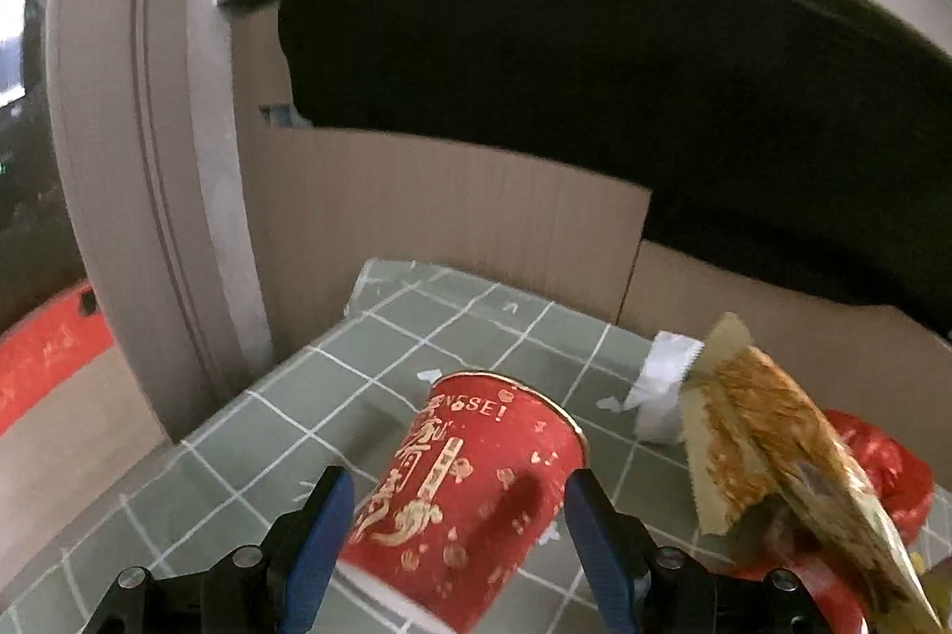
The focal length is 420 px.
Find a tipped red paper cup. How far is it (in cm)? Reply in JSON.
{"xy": [466, 504], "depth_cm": 12.0}
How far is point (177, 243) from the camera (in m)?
0.43
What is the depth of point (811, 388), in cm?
23.0
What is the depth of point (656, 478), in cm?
19.4
